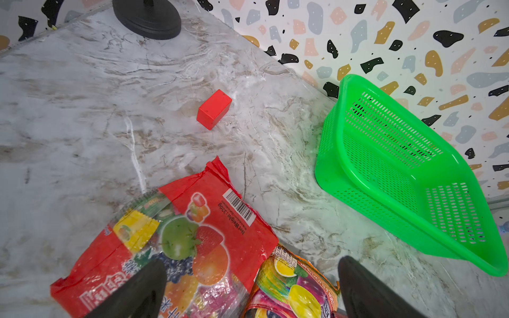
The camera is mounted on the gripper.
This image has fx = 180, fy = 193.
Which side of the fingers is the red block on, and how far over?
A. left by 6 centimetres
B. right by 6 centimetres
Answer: A.
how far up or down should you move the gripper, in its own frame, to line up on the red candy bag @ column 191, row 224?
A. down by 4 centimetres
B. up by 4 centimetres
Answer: A.
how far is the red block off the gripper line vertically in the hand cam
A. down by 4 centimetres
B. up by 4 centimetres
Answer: B.
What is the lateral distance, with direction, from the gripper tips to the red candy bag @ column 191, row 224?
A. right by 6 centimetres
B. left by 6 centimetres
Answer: B.
